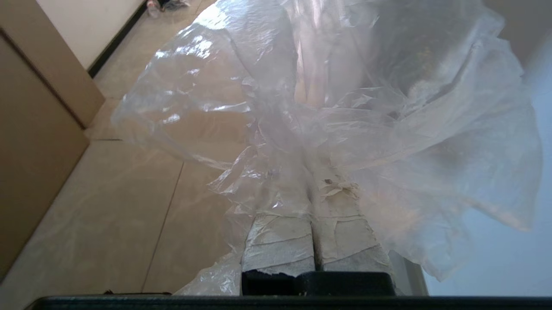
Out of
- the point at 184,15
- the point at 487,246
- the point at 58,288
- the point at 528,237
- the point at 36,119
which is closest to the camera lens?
the point at 528,237

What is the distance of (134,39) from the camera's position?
1.592 m

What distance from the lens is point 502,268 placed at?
384 mm

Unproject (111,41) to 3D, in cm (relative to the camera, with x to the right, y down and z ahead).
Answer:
(-90.5, -62.5, 151.0)

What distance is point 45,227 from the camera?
0.850 m

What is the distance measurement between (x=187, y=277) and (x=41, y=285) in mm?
398

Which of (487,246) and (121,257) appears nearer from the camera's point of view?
(487,246)

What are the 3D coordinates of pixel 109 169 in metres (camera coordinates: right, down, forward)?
(-0.597, 0.051, 0.983)

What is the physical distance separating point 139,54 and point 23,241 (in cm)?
103.3

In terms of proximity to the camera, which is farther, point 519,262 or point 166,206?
point 166,206

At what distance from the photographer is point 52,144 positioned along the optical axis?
2.989 ft

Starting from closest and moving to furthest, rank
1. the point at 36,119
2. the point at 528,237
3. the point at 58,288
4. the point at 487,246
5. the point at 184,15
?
the point at 528,237
the point at 487,246
the point at 58,288
the point at 36,119
the point at 184,15

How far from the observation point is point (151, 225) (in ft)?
2.734

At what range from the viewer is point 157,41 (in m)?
1.562

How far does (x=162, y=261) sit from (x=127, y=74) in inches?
39.51

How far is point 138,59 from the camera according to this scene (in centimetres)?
145.0

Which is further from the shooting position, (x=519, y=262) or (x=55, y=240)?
(x=55, y=240)

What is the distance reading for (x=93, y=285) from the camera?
0.731 metres

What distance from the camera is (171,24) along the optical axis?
1.676 meters

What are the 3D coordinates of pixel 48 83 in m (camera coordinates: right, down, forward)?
(-0.773, -0.243, 0.933)

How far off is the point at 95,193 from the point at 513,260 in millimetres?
1074

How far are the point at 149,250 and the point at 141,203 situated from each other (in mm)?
168

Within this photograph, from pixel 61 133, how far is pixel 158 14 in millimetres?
1161
